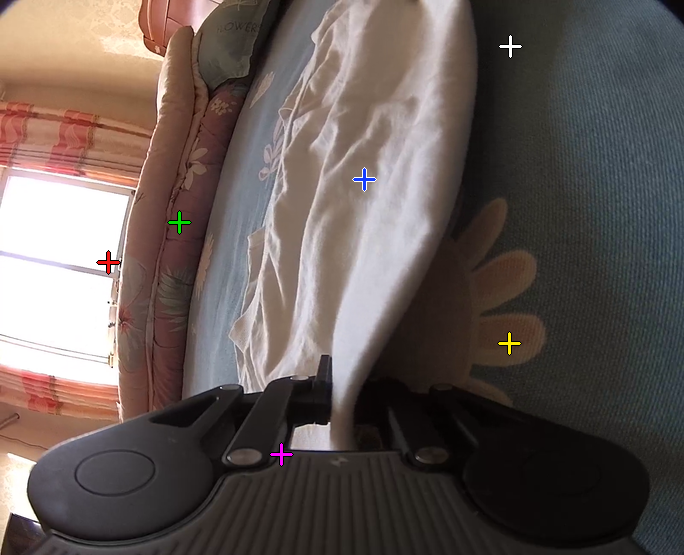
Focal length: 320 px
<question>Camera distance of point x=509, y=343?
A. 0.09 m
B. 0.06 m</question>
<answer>A.</answer>
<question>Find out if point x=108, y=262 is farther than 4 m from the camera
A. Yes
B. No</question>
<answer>B.</answer>
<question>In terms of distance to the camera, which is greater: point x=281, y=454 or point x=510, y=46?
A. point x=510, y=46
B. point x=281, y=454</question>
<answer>A.</answer>
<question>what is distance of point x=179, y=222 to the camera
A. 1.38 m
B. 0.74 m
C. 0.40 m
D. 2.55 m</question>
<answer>B.</answer>
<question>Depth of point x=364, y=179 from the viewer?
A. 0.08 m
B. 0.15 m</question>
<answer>B.</answer>
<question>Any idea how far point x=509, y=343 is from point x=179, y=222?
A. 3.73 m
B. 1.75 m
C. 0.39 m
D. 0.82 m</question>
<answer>D.</answer>
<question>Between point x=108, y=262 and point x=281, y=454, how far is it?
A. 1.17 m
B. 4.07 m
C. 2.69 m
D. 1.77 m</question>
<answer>C.</answer>
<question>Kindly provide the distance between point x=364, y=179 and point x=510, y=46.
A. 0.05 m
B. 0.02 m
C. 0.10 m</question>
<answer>C.</answer>
